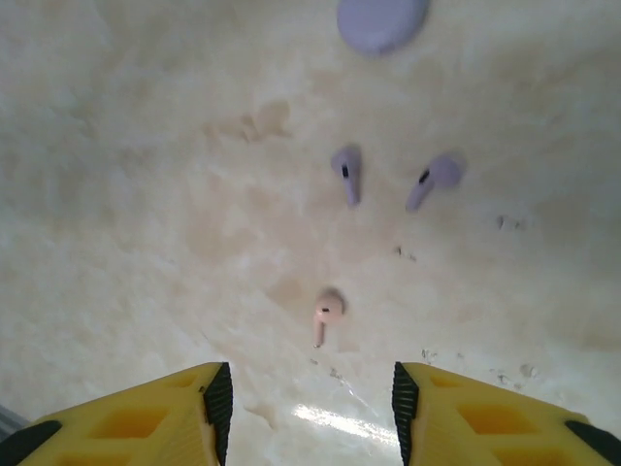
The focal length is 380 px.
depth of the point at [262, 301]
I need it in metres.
0.250 m
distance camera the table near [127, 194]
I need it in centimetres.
32.4 cm
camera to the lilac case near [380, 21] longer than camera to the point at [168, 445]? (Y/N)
Y
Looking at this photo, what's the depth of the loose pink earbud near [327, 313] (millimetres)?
218 mm
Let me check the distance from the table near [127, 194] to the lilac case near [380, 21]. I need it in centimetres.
24.2 cm
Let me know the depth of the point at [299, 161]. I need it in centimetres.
24.4 cm
